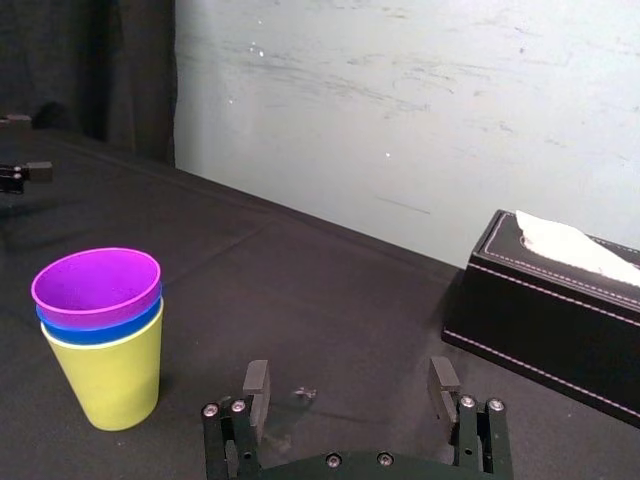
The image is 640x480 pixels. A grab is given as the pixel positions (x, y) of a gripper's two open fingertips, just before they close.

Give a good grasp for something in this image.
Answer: [[19, 337], [180, 301]]

